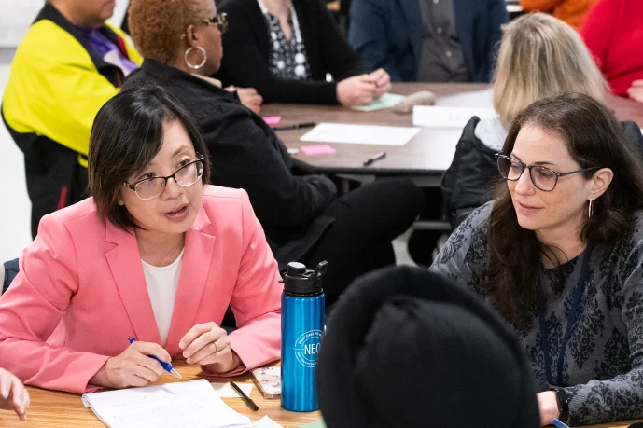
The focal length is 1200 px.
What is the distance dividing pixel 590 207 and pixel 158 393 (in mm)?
998

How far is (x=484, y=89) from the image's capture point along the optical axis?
17.2ft

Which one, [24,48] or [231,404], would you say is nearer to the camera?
[231,404]

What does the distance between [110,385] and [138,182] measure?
440mm

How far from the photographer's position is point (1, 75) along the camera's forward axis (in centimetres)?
868

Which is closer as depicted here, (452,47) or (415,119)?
(415,119)

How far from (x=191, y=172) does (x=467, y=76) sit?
3.17 meters

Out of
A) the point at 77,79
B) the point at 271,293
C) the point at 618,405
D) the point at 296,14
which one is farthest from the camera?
the point at 296,14

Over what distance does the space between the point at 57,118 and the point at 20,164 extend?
262cm

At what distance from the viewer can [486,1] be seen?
18.3ft

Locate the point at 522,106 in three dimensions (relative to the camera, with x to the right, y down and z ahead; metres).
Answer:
(0.61, -0.33, 3.74)

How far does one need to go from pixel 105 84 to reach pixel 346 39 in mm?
1858

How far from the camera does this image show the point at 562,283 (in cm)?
262

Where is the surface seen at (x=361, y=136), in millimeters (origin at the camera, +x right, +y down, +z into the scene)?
(147, -285, 4457)

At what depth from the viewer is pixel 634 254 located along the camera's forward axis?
2.55 meters

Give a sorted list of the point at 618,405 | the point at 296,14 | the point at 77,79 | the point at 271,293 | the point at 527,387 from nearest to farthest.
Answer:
the point at 527,387 < the point at 618,405 < the point at 271,293 < the point at 77,79 < the point at 296,14

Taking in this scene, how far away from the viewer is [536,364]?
8.65 ft

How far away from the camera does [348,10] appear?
6505 millimetres

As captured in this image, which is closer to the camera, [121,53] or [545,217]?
[545,217]

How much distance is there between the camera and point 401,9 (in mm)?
5525

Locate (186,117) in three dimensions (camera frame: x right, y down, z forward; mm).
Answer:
(-302, -215, 2686)

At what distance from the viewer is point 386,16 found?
5.54 meters

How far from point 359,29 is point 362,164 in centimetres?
159
